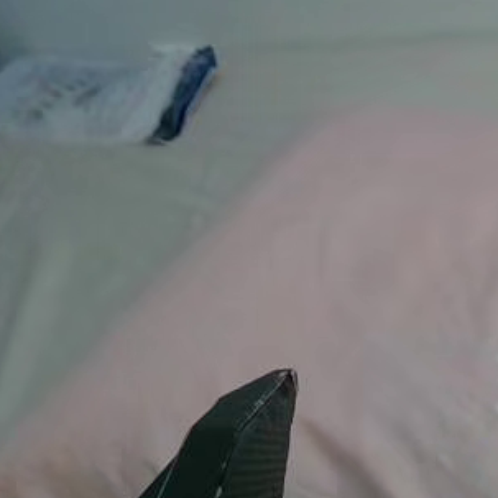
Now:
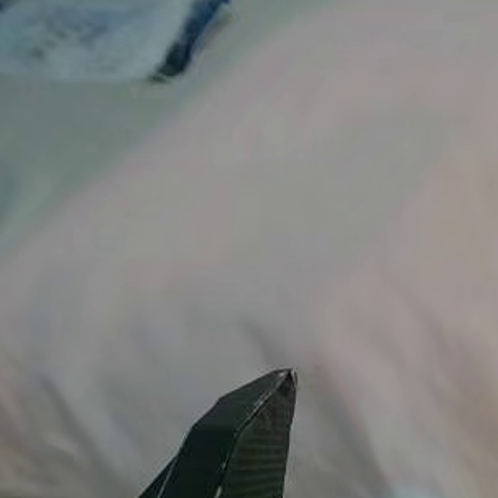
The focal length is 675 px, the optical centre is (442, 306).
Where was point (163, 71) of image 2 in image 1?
[158, 134]
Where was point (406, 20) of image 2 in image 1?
[400, 152]
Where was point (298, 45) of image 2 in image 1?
[313, 170]
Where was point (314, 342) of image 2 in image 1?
[354, 433]
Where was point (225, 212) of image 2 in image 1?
[275, 327]
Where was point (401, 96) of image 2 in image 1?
[402, 227]
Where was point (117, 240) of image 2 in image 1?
[190, 348]
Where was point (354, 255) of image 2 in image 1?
[378, 365]
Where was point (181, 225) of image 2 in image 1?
[241, 337]
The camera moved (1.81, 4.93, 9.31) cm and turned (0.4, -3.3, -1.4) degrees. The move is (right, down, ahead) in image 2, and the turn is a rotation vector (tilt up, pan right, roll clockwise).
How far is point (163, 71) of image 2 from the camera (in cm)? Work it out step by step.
Same point in image 1: (158, 134)
Lens distortion: small
With the camera's turn undone = (158, 134) rotated by (-0.4, 3.3, 1.4) degrees = (207, 136)
Parallax in y = 136 − 71 = 65 px
Pixels from centre = 136 − 306 = -170 px
Depth = (focal length × move down − pixels from centre × move ahead) ÷ parallax = (675 × 4.93 − (-170) × 9.31) ÷ 65 = (3327.75 − (-1582.7)) ÷ 65 = 4910.45 ÷ 65 = 75.5 cm
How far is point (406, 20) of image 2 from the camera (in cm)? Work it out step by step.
Same point in image 1: (400, 152)
Lens distortion: small
With the camera's turn undone = (400, 152) rotated by (-0.4, 3.3, 1.4) degrees = (443, 157)
Parallax in y = 157 − 20 = 137 px
Pixels from centre = 157 − 306 = -149 px
Depth = (focal length × move down − pixels from centre × move ahead) ÷ parallax = (675 × 4.93 − (-149) × 9.31) ÷ 137 = (3327.75 − (-1387.19)) ÷ 137 = 4714.94 ÷ 137 = 34.4 cm
